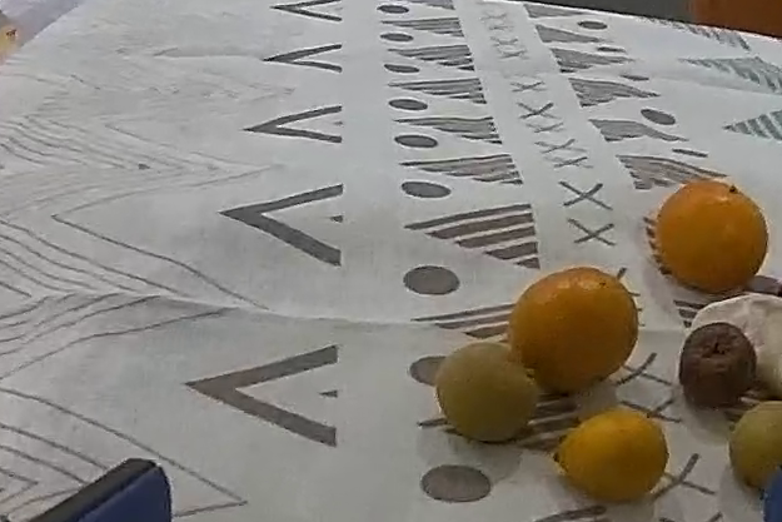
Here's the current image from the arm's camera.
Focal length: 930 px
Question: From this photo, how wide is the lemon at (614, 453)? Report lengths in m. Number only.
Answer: 0.027

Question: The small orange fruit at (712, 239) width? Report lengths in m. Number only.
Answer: 0.042

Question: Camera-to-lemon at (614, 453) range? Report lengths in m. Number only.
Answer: 0.237

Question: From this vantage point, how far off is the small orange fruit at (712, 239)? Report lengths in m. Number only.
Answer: 0.324

